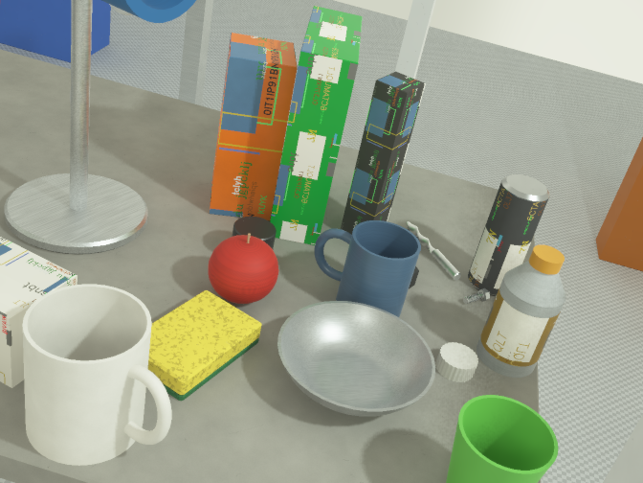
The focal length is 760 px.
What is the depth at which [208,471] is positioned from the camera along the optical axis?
58.3 centimetres

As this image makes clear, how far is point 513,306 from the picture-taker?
706mm

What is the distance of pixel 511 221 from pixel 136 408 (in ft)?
1.43

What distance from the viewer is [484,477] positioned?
1.786ft

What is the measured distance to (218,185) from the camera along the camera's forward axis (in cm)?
86.5

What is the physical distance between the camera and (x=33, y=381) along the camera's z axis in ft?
1.76

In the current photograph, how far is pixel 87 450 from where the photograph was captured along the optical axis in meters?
0.56

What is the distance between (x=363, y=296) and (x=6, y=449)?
34.5cm

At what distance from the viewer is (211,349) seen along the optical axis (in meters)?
0.66

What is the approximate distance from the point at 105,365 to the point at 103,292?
81mm

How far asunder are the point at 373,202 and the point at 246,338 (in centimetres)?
25.1

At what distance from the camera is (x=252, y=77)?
79.6 centimetres

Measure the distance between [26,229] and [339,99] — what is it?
34.2cm

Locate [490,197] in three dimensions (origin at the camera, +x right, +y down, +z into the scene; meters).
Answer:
(0.238, -0.061, 1.058)

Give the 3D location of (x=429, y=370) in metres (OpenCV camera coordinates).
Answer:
(0.097, 0.116, 0.678)

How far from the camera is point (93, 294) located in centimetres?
58.4

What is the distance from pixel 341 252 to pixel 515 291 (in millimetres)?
234

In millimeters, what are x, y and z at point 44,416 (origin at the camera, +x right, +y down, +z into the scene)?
(-197, 124, 545)
